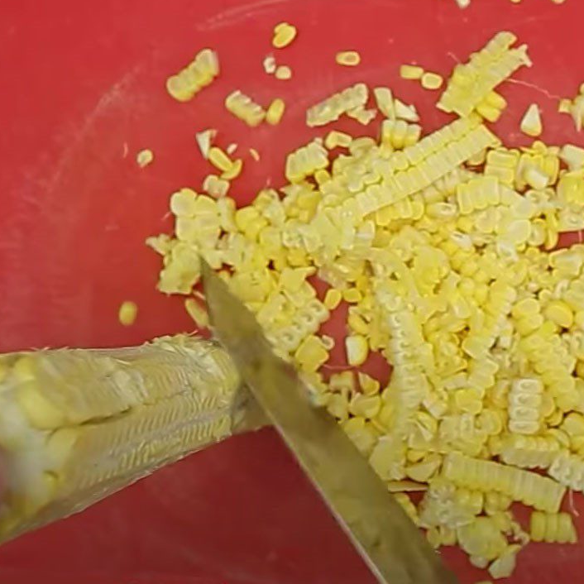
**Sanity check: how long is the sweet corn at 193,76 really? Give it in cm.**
approx. 2.0 centimetres

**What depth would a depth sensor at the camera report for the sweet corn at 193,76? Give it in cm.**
approx. 59.0 centimetres

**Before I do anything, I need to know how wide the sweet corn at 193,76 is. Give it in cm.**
approx. 0.9 centimetres

